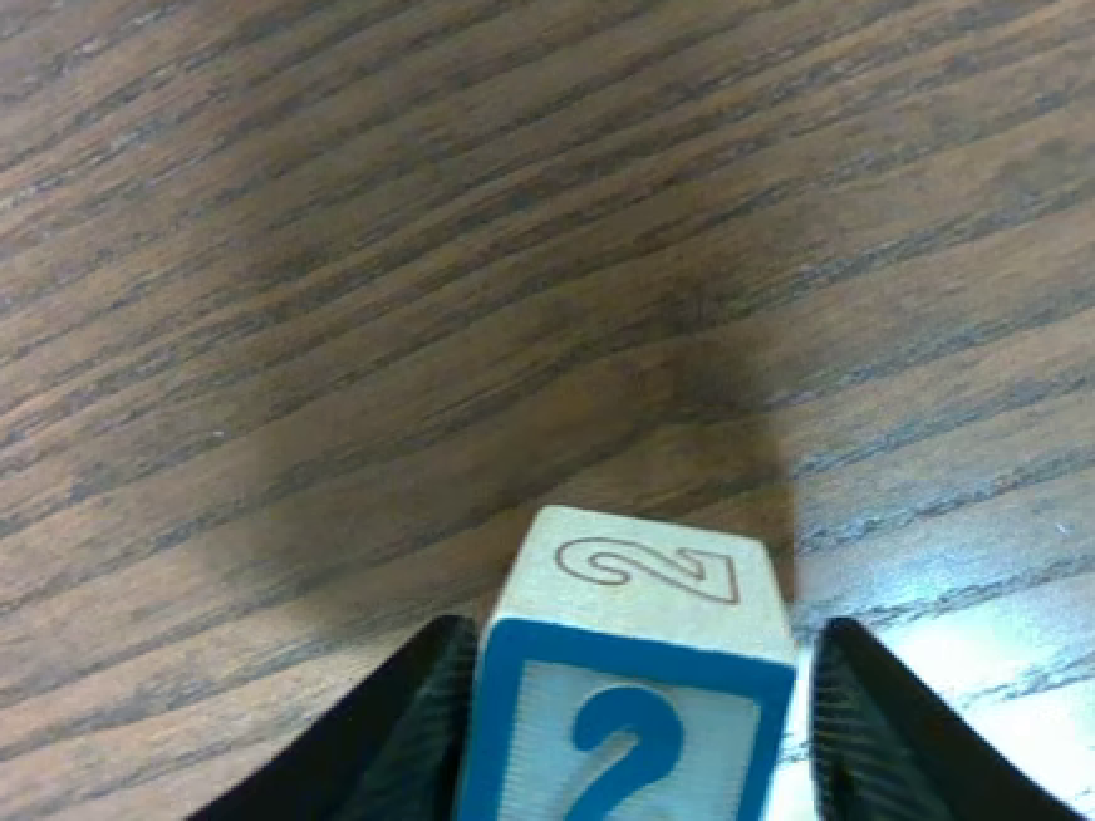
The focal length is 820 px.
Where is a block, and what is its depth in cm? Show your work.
Pixel: (636, 666)
Edge pixels: (482, 659), (787, 703)
Size in pixels = √((787 - 482)² + (703 - 659)²) = 308 px
Physical size ≈ 2.8 cm
Depth = focal length · physical size / size in pixels = 820 · 2.8 / 308 = 7.5 cm
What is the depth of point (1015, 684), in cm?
10.6
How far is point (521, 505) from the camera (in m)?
0.104
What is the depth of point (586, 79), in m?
0.095
